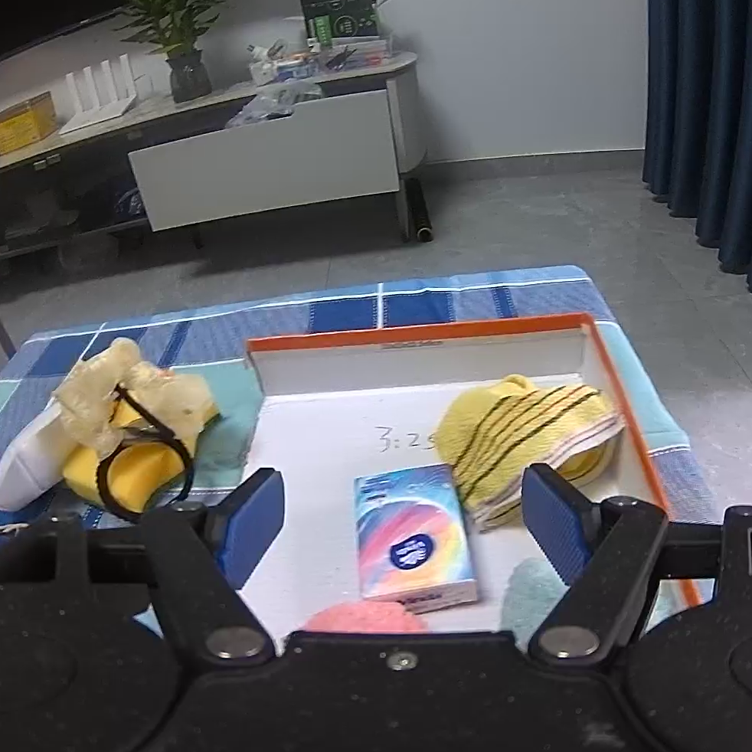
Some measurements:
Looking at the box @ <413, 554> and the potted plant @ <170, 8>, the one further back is the potted plant.
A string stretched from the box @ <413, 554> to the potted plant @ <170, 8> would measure one hundred forty-two centimetres.
